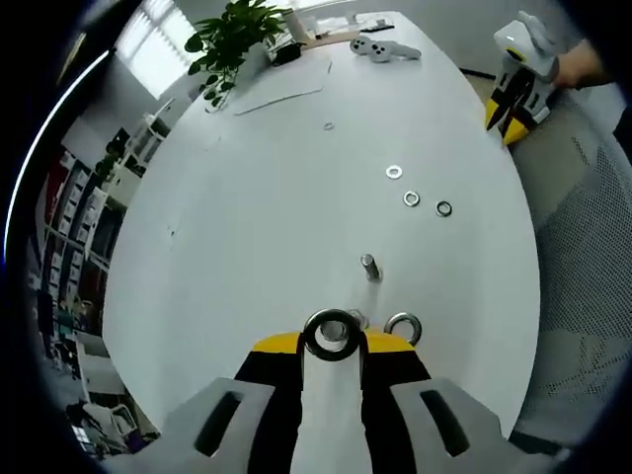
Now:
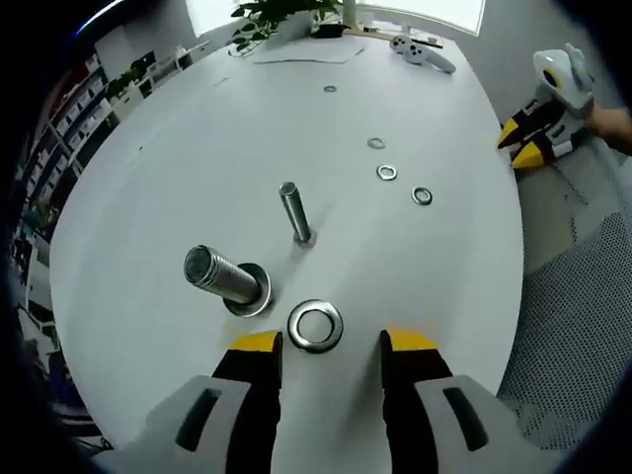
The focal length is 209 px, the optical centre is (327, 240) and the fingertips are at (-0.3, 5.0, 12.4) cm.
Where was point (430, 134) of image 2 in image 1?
[429, 143]
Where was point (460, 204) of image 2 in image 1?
[473, 204]
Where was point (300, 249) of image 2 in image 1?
[373, 283]
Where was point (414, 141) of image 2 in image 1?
[420, 157]
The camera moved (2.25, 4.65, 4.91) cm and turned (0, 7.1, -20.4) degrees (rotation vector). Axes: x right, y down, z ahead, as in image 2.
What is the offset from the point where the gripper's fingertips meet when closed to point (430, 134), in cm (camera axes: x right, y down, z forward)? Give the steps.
Same point in image 1: (429, 143)
Lens distortion: too large to triangulate
Depth by eye ~ 20.6 cm
Right of the camera ~ 12.3 cm
Down from the camera ~ -12.7 cm
From the fingertips = (right, down, depth) - fingertips = (12.3, -12.7, 20.6) - (-0.3, 5.0, 12.4) = (12.6, -17.7, 8.2) cm
Between the fingers? no
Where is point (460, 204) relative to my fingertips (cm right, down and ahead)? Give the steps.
Same point in image 1: (473, 204)
Lens distortion: too large to triangulate
Depth by eye ~ 16.4 cm
Right of the camera ~ 12.4 cm
Down from the camera ~ -3.3 cm
From the fingertips = (right, down, depth) - fingertips = (12.4, -3.3, 16.4) - (-0.3, 5.0, 12.4) = (12.7, -8.3, 4.0) cm
Between the fingers? no
